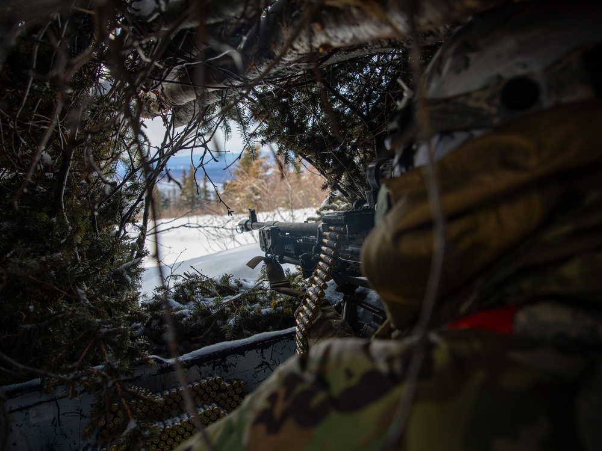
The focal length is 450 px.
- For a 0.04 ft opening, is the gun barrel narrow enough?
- No.
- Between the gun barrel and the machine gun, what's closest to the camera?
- The machine gun is closest.
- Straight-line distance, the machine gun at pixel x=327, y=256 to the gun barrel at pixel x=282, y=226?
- Around 1.2 ft.
